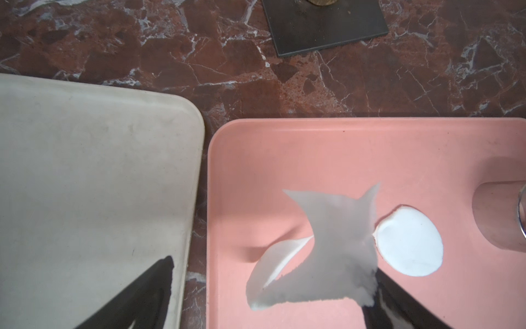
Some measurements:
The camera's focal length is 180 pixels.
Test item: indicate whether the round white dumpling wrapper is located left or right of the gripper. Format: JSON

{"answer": "right"}

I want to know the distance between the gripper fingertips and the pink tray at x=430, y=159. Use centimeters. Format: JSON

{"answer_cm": 22.4}

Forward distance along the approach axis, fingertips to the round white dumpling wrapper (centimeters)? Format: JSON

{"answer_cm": 6.8}

